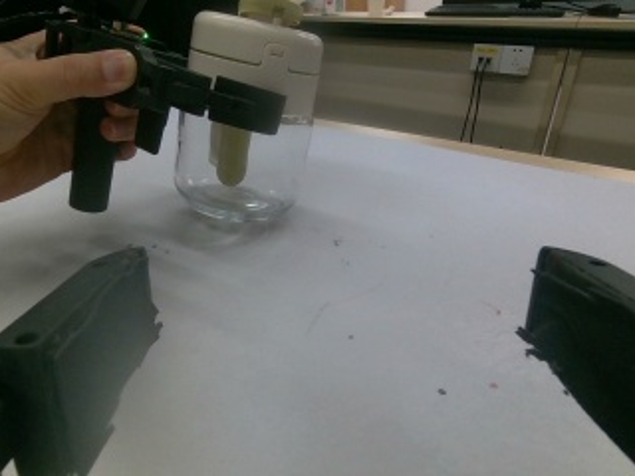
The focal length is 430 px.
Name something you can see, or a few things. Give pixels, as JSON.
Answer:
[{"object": "clear glass dispenser jar", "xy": [245, 167]}]

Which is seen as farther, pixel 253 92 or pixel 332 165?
pixel 332 165

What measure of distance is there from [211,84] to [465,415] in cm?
18.7

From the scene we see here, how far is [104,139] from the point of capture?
251 millimetres

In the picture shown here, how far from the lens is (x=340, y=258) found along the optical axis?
26.1 cm

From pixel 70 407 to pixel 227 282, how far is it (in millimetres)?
179

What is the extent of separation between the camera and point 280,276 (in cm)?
24.5

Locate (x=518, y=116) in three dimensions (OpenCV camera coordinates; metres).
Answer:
(0.638, -0.387, 1.391)

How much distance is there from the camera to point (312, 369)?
0.185m

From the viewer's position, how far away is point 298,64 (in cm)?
24.2

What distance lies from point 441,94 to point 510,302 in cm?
138.9

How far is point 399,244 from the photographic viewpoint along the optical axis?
0.910 feet

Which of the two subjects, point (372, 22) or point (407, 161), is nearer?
point (407, 161)

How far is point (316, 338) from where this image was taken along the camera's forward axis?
202 millimetres

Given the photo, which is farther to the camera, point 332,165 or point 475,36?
point 475,36

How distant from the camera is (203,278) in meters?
0.242

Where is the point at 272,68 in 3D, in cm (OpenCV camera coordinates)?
(-2.5, -9.3, 23.5)

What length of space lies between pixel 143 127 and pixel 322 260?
126 millimetres
